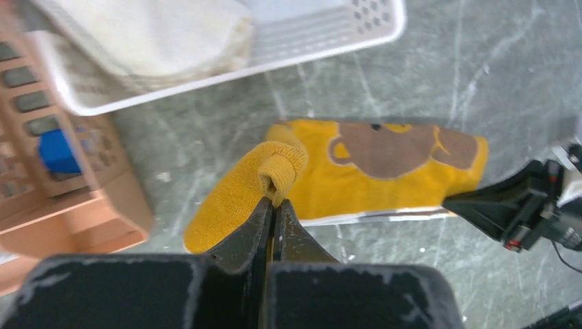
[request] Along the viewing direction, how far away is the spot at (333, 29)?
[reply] roughly 33.5 cm
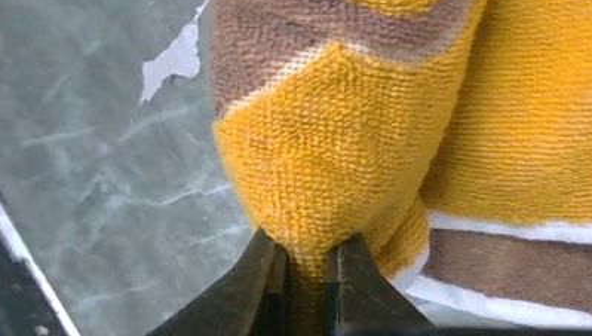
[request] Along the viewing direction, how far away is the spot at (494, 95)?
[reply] roughly 14.3 cm
